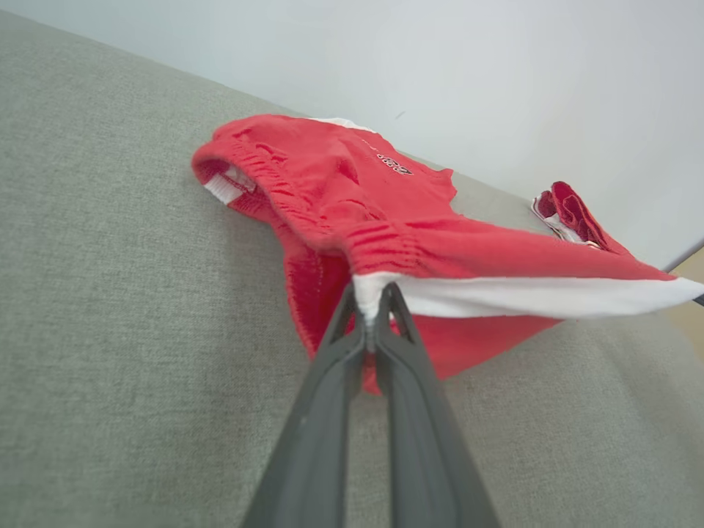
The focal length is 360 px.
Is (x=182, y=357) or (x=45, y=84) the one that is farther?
(x=45, y=84)

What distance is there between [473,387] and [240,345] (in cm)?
13.6

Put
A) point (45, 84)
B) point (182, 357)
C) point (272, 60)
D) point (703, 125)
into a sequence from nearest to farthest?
1. point (182, 357)
2. point (45, 84)
3. point (272, 60)
4. point (703, 125)

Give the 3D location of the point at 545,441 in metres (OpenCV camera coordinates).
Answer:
(0.118, 0.108, 0.203)

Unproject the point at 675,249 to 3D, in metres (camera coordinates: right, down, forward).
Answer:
(1.105, -0.051, 1.128)

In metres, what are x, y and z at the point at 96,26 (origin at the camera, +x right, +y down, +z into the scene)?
(-0.305, -0.284, 0.423)

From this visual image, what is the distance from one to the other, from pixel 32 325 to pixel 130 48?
0.46 m

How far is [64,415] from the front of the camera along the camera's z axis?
4.50 inches

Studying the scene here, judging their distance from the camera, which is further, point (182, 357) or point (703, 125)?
point (703, 125)

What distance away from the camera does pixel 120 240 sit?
16.4cm

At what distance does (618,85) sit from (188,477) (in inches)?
34.12

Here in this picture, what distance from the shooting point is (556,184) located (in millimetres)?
505

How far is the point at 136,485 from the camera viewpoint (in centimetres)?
11.1

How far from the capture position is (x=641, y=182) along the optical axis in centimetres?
84.1

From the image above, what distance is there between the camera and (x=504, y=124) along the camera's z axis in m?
0.65

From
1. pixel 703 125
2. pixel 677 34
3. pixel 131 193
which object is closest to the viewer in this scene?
pixel 131 193

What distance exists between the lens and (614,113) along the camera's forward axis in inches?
26.73

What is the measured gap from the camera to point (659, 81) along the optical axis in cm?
64.7

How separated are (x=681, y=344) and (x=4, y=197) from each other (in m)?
0.65

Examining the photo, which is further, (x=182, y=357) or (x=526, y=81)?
(x=526, y=81)

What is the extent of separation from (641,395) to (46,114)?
484mm

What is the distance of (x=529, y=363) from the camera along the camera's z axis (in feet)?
0.79

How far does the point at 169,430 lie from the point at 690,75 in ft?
3.29
